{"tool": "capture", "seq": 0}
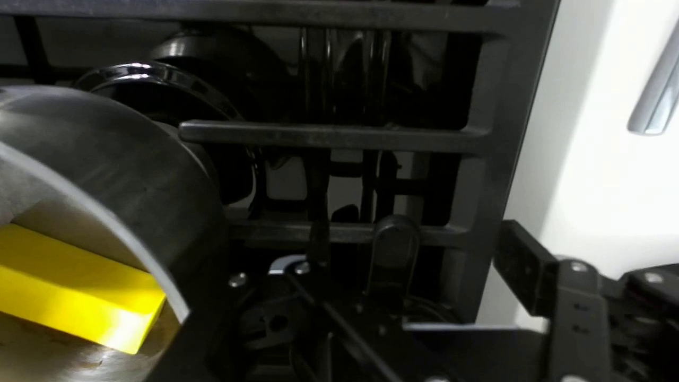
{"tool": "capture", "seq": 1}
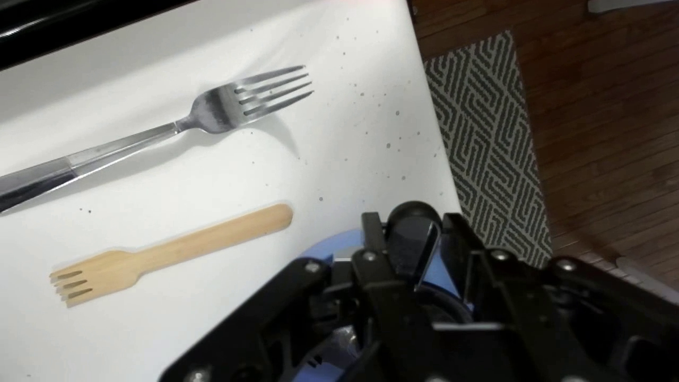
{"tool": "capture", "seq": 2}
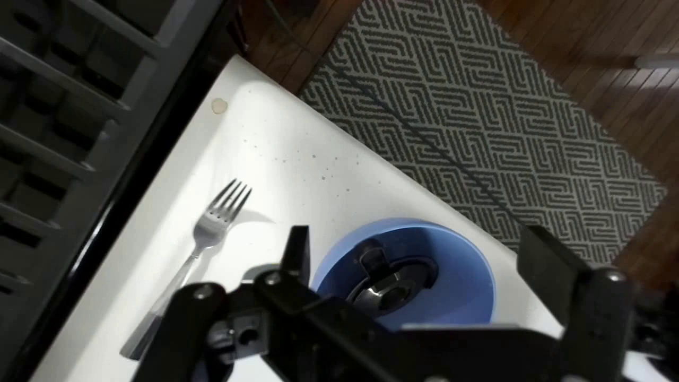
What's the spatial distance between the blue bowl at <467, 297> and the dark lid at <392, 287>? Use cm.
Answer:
7.9
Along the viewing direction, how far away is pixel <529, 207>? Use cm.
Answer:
154.4
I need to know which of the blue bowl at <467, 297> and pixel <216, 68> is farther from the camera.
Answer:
blue bowl at <467, 297>
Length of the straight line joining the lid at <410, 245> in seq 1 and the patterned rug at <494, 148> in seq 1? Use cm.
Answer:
122.1
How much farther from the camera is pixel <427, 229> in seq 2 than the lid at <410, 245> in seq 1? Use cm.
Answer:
15.5
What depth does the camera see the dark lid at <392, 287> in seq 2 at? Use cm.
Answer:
34.3
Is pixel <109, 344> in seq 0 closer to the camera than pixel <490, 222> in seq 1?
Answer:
Yes.
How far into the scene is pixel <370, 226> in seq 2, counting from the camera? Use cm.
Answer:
32.8
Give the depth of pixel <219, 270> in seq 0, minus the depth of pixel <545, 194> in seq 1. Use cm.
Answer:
-122.1
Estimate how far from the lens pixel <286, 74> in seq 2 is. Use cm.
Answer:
121.7
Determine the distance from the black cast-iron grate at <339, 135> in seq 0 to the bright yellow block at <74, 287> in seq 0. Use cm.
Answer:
13.7
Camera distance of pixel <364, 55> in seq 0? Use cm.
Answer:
19.8
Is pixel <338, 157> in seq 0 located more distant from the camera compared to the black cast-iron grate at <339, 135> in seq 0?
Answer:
Yes.
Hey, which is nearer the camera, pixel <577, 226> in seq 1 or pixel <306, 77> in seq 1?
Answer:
pixel <306, 77> in seq 1
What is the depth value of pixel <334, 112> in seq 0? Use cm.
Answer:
21.7
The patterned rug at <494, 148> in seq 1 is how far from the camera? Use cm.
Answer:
129.0
